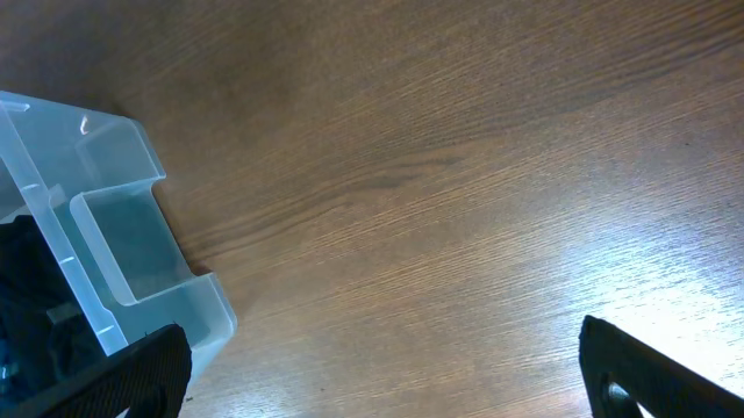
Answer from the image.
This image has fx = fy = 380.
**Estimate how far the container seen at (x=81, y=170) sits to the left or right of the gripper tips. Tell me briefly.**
Just about 24.4cm to the left.

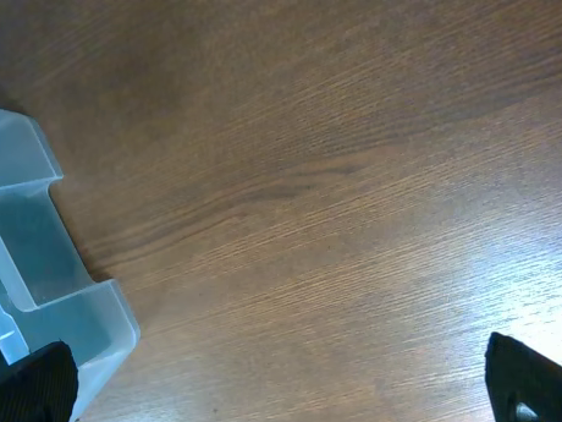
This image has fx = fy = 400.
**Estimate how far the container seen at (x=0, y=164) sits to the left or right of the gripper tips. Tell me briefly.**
Just about 24.6cm to the left.

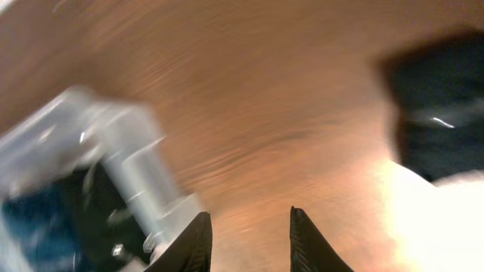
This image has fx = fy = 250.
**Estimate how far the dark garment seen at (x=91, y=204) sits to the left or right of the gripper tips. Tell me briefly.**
Just about 24.6cm to the left.

